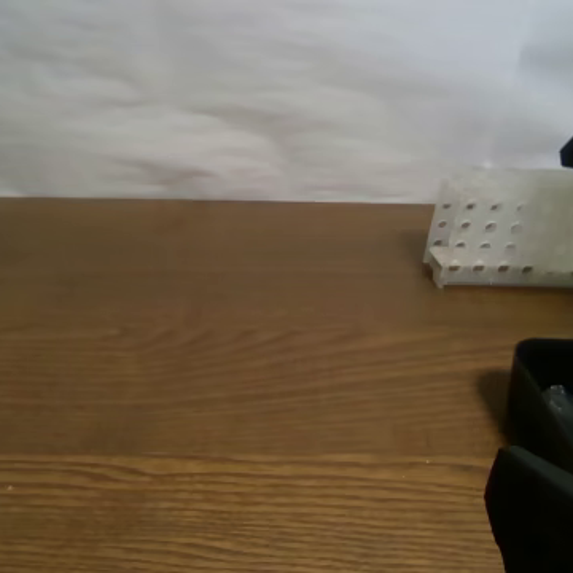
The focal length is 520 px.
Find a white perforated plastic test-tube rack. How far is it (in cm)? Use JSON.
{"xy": [535, 228], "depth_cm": 44.1}
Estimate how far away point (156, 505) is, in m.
0.277
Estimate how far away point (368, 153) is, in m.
0.598
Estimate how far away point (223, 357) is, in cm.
38.2
